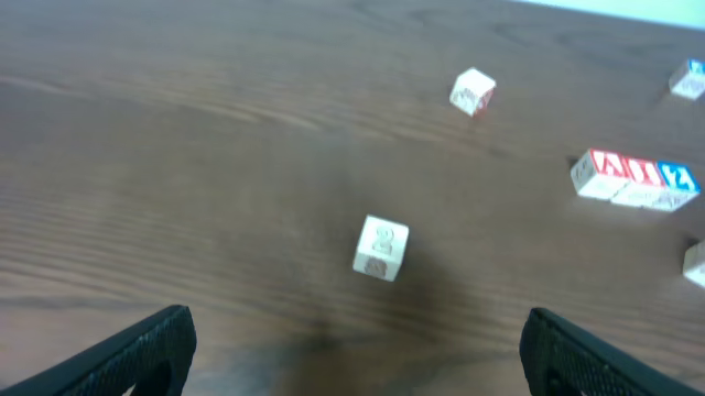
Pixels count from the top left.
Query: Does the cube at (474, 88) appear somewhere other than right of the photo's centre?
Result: no
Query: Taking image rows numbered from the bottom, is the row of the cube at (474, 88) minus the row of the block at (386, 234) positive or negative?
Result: positive
